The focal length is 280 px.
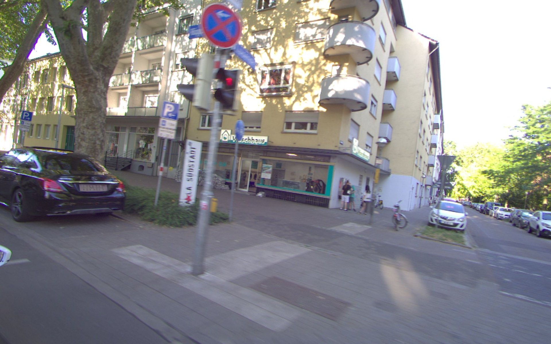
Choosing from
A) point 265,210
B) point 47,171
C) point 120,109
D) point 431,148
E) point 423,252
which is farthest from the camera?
point 431,148

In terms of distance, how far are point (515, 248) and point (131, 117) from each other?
86.3ft

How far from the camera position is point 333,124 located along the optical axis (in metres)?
16.3

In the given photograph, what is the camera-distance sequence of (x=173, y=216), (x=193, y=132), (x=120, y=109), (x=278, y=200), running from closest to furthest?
(x=173, y=216) → (x=278, y=200) → (x=193, y=132) → (x=120, y=109)

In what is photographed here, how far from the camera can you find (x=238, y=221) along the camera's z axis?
8800 mm

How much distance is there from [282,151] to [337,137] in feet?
10.9

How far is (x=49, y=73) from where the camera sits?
3629 cm

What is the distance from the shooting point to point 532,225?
64.2 feet

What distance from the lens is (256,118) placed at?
19.2 m

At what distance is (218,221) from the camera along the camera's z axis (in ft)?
25.7

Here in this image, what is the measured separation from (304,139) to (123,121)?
18380 millimetres

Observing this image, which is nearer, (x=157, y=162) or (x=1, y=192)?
(x=1, y=192)

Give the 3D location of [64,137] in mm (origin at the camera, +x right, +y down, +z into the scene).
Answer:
(-25217, -4859, 33652)

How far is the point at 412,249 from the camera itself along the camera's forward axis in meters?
8.21

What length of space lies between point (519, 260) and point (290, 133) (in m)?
12.3

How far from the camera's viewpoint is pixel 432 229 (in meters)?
13.1

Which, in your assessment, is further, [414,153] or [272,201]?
[414,153]

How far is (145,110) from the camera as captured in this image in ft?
80.4

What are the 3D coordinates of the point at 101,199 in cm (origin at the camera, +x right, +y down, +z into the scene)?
(-369, 40, 598)

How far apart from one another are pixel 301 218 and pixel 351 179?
8665 millimetres

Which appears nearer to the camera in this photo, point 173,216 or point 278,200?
point 173,216

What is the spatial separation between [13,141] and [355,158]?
49693mm

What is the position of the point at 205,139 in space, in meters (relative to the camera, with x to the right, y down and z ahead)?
(-5.36, -2.95, 21.37)
